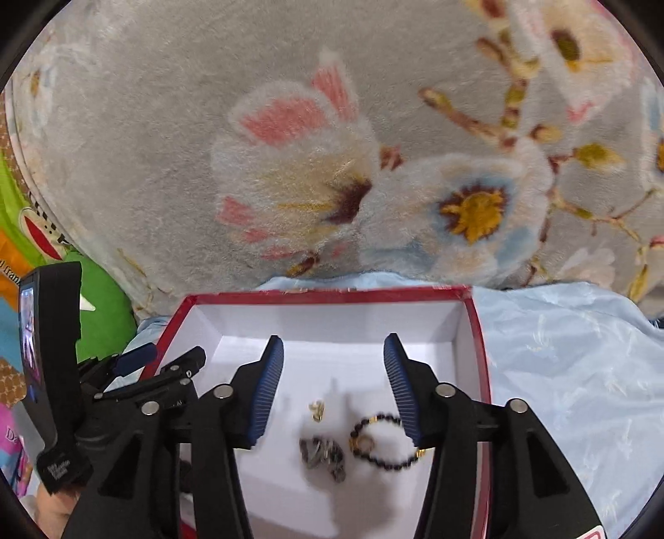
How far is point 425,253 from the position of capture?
0.259m

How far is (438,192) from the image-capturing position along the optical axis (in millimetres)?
203

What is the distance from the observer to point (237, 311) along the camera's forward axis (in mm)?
289

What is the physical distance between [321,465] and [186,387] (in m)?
0.153

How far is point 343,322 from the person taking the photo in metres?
0.261

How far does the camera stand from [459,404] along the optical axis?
0.220ft

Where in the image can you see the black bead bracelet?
[385,444]

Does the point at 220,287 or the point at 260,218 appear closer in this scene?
the point at 260,218

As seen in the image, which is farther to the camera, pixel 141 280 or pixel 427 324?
pixel 141 280

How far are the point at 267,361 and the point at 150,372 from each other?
0.234 meters

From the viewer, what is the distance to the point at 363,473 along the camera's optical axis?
18.3cm

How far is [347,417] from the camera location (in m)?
0.228

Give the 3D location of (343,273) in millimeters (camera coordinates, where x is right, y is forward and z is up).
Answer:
(11, 298, 6)

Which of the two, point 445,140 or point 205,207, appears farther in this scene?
point 205,207

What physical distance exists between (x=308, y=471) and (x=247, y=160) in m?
0.290

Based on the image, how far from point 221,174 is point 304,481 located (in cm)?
29.9

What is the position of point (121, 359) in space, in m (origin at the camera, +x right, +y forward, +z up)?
(-0.182, 0.157, -0.069)

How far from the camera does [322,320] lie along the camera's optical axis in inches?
10.44

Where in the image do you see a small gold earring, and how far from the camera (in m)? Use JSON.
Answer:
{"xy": [318, 409], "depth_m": 0.241}
